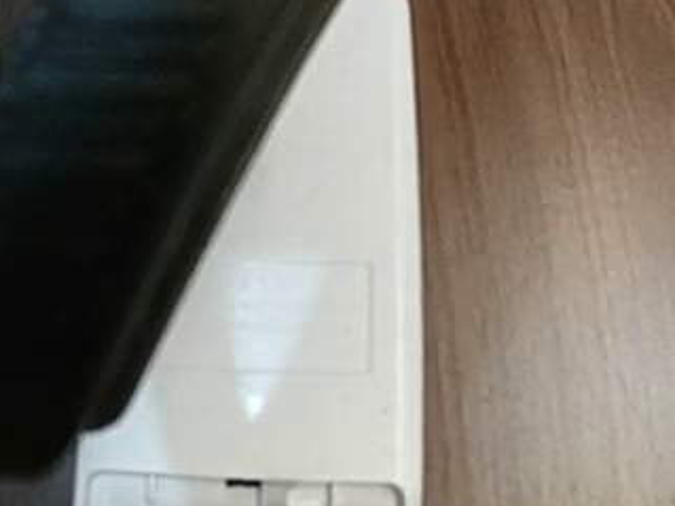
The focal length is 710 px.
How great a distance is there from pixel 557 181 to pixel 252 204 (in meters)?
0.063

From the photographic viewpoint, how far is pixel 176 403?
0.104 meters

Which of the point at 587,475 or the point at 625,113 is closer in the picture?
the point at 587,475

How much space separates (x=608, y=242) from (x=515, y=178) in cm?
2.2

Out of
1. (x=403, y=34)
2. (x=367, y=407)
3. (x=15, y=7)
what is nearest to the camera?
(x=367, y=407)

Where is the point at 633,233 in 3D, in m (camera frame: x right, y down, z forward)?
(0.059, -0.004, 0.135)

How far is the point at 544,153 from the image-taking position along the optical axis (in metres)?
0.141

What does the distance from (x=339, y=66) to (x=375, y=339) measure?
5.1 cm

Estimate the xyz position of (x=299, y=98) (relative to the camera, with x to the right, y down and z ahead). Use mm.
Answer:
(-7, -27, 124)

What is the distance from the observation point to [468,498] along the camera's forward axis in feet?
0.381

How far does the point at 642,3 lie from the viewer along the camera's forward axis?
0.519 ft

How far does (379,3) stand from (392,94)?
2.1 cm

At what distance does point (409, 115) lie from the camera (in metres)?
0.125

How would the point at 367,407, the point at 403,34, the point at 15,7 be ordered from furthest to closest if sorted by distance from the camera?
the point at 15,7 → the point at 403,34 → the point at 367,407

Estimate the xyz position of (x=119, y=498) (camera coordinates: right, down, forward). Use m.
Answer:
(-0.033, 0.037, 0.100)

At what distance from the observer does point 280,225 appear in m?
0.115

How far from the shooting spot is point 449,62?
150 millimetres

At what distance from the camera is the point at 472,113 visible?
145mm

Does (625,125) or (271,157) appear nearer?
(271,157)

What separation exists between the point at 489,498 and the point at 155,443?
5.7 centimetres

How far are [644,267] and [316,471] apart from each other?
77 mm

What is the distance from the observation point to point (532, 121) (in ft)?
0.473

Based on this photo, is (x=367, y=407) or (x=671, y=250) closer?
(x=367, y=407)
